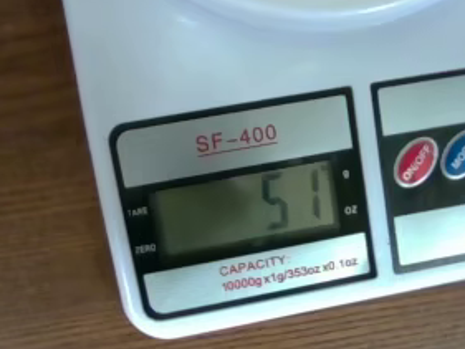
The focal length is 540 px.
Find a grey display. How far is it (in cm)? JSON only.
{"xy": [258, 205], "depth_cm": 15.3}
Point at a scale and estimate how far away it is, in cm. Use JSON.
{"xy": [348, 114], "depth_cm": 15.2}
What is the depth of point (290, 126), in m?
0.150
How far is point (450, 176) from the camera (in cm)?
15.8
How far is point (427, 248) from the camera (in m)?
0.160
